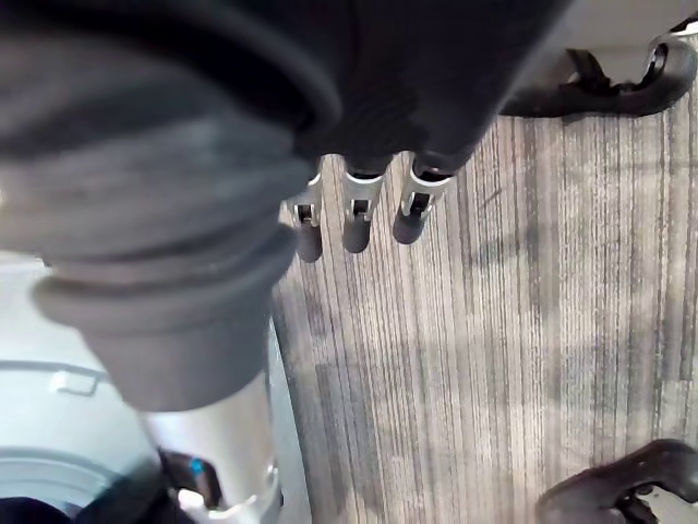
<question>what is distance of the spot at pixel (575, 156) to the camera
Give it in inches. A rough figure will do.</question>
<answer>About 14 inches.</answer>
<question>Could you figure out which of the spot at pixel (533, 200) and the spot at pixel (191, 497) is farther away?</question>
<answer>The spot at pixel (533, 200).</answer>
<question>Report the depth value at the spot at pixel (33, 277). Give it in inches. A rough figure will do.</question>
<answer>About 10 inches.</answer>
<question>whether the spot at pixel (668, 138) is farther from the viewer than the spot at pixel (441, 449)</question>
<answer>No.</answer>
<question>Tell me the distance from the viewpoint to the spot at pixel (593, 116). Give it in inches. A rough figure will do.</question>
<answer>About 13 inches.</answer>
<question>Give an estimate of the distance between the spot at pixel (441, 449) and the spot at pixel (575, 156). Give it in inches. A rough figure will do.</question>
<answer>About 16 inches.</answer>
